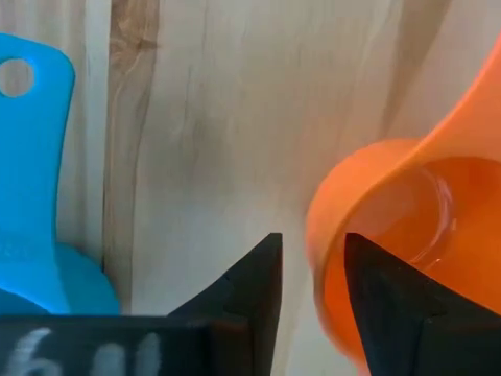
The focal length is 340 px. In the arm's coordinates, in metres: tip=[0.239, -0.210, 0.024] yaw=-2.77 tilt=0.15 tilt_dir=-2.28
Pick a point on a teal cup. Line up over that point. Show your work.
Teal cup: at (3, 179)
Where the gripper would land: (303, 218)
Error right in the picture ≈ -0.091 m
Error up in the picture ≈ 0.026 m
Picture right, in the arm's axes = (cos(yaw), sin(yaw)) = (cos(-2.77), sin(-2.77)) = (-0.932, -0.363)
Picture up, in the arm's axes = (-sin(yaw), cos(yaw)) = (0.363, -0.932)
Move = error right × picture right + error up × picture up = -0.091 × (-0.932, -0.363) + 0.026 × (0.363, -0.932) = (0.094, 0.009) m
Target = tip + move = (0.239, -0.210) + (0.094, 0.009) = (0.333, -0.201) m
Length of the move = √(0.094² + 0.009²) = 0.094 m
Lined up already (within 0.02 m)? 0.094 ≥ 0.02, so no
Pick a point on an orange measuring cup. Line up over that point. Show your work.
Orange measuring cup: at (452, 209)
Where the gripper would land: (303, 218)
Error right in the picture ≈ 0.059 m
Error up in the picture ≈ 0.004 m
Picture right, in the arm's axes = (cos(yaw), sin(yaw)) = (cos(-2.77), sin(-2.77)) = (-0.932, -0.363)
Picture up, in the arm's axes = (-sin(yaw), cos(yaw)) = (0.363, -0.932)
Move = error right × picture right + error up × picture up = 0.059 × (-0.932, -0.363) + 0.004 × (0.363, -0.932) = (-0.054, -0.025) m
Target = tip + move = (0.239, -0.210) + (-0.054, -0.025) = (0.185, -0.235) m
Length of the move = √((-0.054)² + (-0.025)²) = 0.060 m
Lined up already (within 0.02 m)? 0.060 ≥ 0.02, so no
